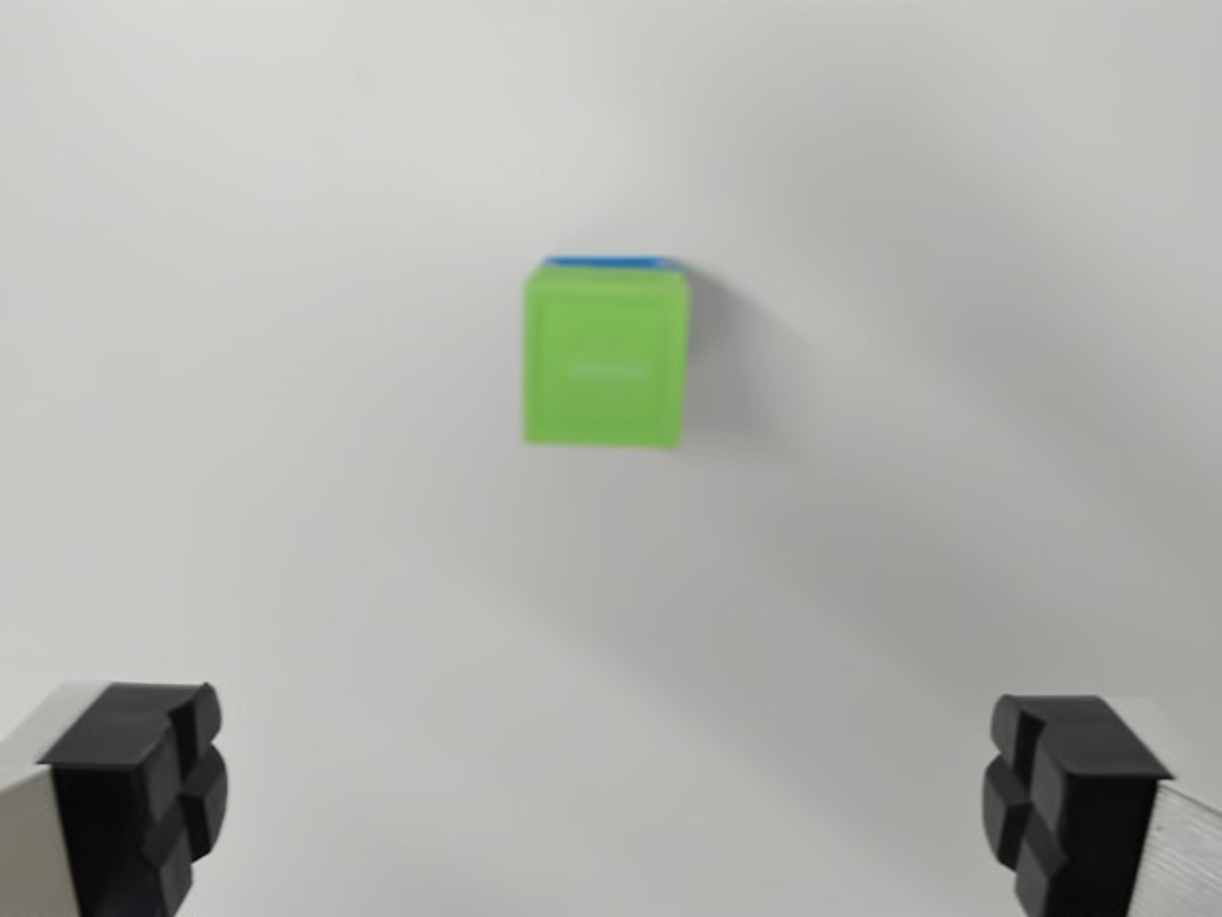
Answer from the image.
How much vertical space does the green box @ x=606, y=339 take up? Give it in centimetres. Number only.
11.0
